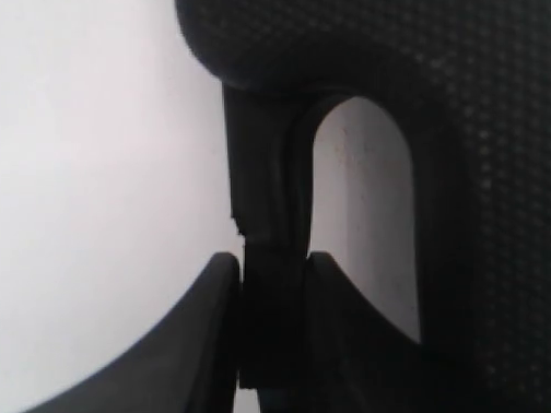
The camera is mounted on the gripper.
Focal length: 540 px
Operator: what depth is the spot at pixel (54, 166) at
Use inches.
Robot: 7.5 inches
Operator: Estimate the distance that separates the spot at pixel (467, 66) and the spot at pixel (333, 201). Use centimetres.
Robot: 7.6 centimetres
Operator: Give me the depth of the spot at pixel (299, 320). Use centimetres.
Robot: 11.3 centimetres
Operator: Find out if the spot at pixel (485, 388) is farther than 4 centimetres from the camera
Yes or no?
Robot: yes
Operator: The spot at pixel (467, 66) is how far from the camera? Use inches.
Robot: 2.8 inches
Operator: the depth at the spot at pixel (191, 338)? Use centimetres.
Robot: 8.1 centimetres
